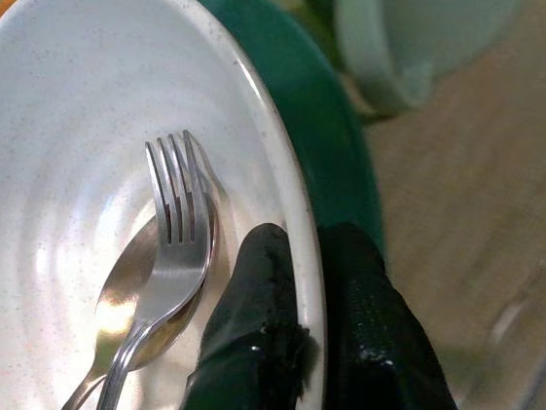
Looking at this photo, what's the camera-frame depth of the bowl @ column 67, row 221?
0.158 m
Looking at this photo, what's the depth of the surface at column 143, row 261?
0.140 m
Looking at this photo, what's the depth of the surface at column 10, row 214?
0.153 m
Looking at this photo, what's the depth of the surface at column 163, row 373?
0.132 m
